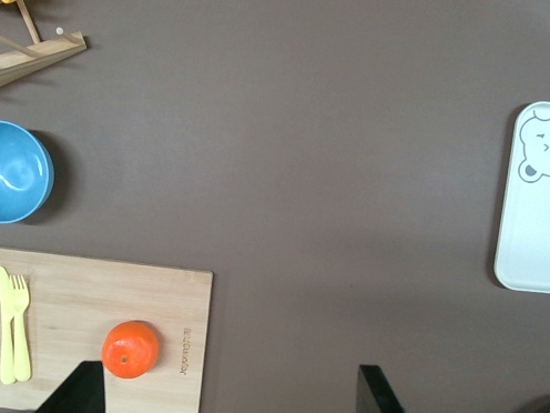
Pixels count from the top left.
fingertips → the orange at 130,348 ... 44.4 centimeters
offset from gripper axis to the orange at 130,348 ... left 16.0 centimeters and down 13.4 centimeters
